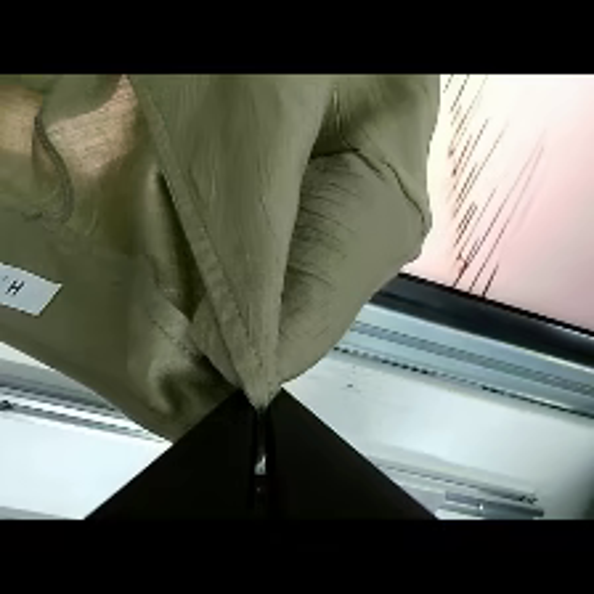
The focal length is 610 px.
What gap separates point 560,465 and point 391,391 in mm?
158

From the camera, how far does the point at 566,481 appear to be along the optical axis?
48.2 cm

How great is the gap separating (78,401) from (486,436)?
30.0 centimetres

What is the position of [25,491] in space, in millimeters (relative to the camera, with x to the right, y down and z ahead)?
(-177, 123, 462)

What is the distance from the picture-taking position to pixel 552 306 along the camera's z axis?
40.9 cm

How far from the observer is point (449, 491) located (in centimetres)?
48.0

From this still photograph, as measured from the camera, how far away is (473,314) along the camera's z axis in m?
0.408

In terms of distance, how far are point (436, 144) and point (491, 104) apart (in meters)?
0.036

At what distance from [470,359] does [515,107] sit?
0.166 m

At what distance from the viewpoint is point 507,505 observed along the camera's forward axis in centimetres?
48.8

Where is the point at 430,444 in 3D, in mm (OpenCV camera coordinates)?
(130, 86, 458)

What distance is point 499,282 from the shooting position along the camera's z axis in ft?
1.309

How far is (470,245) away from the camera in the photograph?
385 mm

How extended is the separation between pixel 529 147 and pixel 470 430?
20.6cm

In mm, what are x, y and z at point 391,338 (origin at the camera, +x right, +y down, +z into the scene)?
(90, 6, 413)

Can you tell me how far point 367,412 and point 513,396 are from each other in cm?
10.6

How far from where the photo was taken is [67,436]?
1.442 ft

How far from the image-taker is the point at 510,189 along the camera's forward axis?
37.0 centimetres
